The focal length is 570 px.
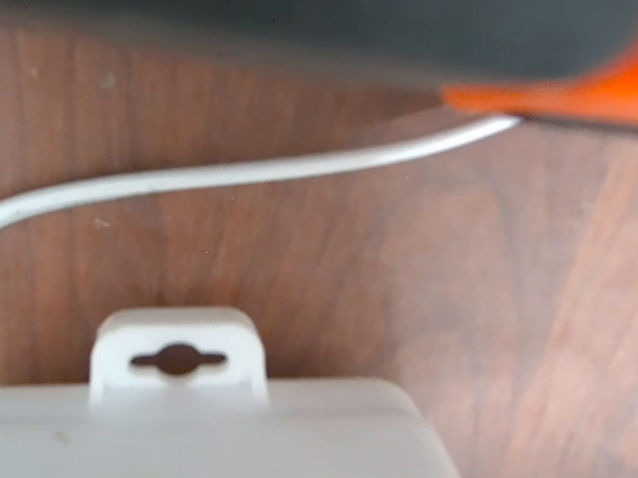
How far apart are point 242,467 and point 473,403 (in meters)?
0.051

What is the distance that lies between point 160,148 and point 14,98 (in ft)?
0.074

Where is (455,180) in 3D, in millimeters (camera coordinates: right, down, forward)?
(20, -9, 95)

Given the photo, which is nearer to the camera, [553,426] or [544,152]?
[544,152]

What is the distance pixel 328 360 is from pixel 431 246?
2.6cm

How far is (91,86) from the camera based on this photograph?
76 mm

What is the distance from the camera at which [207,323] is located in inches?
3.42

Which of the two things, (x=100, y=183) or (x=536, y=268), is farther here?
(x=536, y=268)

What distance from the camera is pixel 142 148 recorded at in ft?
0.268

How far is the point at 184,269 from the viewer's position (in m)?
0.092

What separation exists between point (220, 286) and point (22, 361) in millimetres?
37

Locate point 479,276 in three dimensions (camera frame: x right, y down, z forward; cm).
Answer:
(2.5, 0.5, 10.4)

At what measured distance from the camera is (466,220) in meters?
0.099

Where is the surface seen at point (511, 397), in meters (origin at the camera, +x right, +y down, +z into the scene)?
(0.033, 0.026, 0.117)

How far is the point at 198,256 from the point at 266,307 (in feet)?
0.049

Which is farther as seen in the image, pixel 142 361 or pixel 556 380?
pixel 556 380

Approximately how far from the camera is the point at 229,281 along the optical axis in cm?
9.5

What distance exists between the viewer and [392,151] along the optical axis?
0.090 metres

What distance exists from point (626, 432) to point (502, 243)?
48mm

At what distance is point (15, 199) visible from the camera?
0.080 metres

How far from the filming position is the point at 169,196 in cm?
8.6
